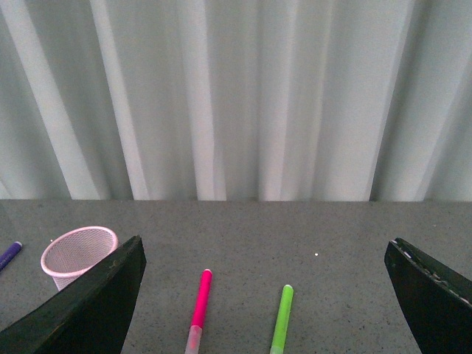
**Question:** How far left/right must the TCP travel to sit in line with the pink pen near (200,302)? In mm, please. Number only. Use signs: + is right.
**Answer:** -58

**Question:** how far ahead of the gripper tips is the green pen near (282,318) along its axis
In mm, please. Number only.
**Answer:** 166

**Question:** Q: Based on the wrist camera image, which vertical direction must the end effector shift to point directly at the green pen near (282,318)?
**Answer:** down

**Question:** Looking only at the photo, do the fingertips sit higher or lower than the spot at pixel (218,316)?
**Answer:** higher

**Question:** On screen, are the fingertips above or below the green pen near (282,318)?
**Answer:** above

